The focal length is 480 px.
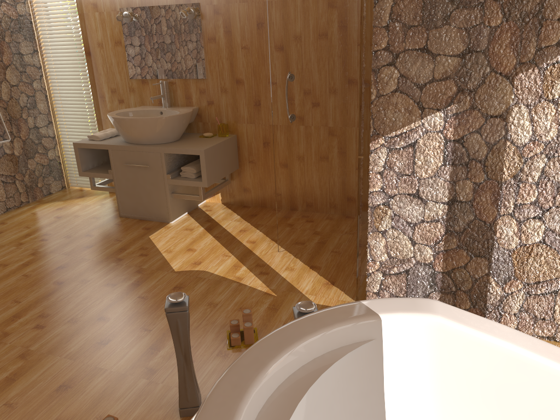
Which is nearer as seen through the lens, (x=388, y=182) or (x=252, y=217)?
(x=388, y=182)

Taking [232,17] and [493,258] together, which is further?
[232,17]

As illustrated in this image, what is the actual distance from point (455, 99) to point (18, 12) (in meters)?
3.58

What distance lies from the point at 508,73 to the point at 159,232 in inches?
96.5

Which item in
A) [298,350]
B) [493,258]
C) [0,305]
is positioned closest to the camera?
[298,350]

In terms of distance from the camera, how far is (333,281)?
267 cm

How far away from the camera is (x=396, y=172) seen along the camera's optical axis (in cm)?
206

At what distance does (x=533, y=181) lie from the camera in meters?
1.88

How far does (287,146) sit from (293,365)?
191 centimetres

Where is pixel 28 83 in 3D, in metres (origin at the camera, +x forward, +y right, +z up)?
(4.00, -2.08, 1.04)

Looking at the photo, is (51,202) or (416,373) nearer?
(416,373)

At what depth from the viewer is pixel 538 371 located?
1.05 m

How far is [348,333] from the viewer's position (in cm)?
109

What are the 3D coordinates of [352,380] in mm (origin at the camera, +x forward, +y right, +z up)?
(1121, 168, -394)

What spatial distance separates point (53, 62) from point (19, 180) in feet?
3.41

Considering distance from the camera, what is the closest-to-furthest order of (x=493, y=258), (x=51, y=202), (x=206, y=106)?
(x=493, y=258) < (x=206, y=106) < (x=51, y=202)

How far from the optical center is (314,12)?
8.63ft

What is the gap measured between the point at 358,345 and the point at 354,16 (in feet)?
7.20

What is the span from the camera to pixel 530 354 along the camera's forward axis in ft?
3.44

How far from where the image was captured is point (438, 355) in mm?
1116

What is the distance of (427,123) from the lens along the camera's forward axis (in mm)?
1950

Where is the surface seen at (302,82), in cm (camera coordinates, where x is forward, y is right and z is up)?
(272, 12, 72)

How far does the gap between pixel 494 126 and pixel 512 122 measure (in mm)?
61
